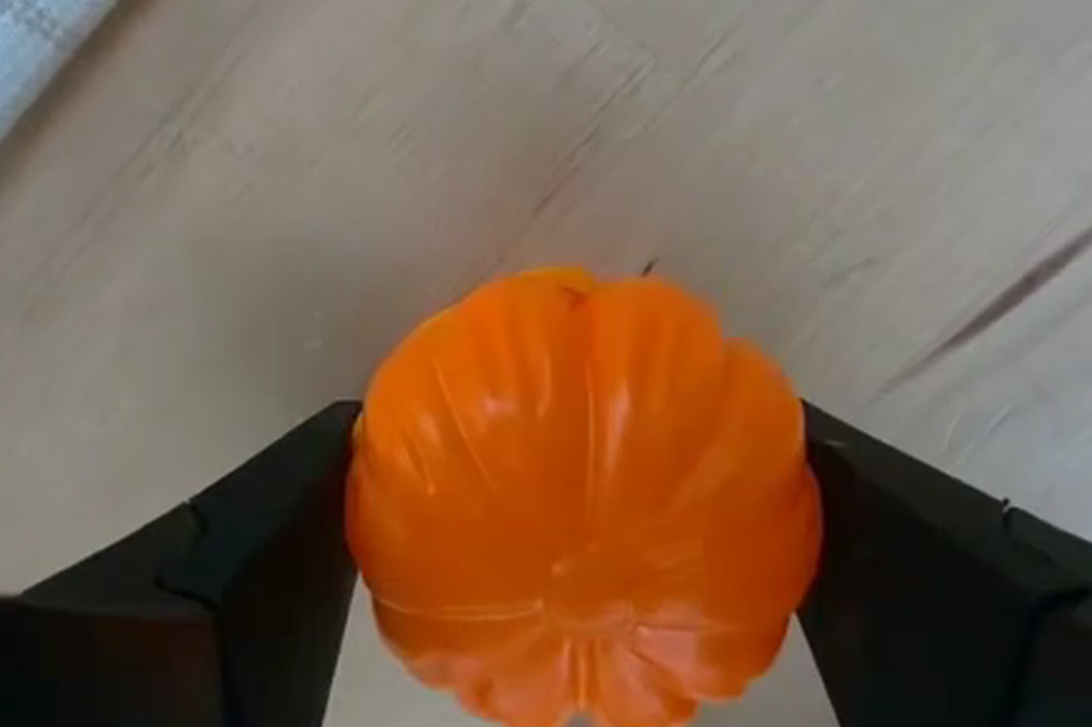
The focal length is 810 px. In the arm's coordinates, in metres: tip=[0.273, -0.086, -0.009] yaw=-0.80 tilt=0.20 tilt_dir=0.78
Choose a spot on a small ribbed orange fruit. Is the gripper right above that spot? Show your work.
Small ribbed orange fruit: at (585, 493)
Spot straight below the gripper: (544, 436)
Gap right in the image ~ 0.000 m
Gap up in the image ~ 0.007 m (as if seen from straight overhead; perspective puts the point's pixel below the landing spot)
Image right, in the arm's axes = (cos(yaw), sin(yaw)) = (cos(-0.80), sin(-0.80)) = (0.697, -0.717)
Image up, in the arm's axes = (-sin(yaw), cos(yaw)) = (0.717, 0.697)
Move = gap right * image right + gap up * image up = 0.000 * (0.697, -0.717) + 0.007 * (0.717, 0.697) = (0.005, 0.005) m
Goal = tip + move = (0.273, -0.086) + (0.005, 0.005) = (0.278, -0.081) m
Distance to move = sqrt(0.005**2 + 0.005**2) = 0.007 m
Lined up (within 0.02 m)? 0.007 < 0.02, so yes
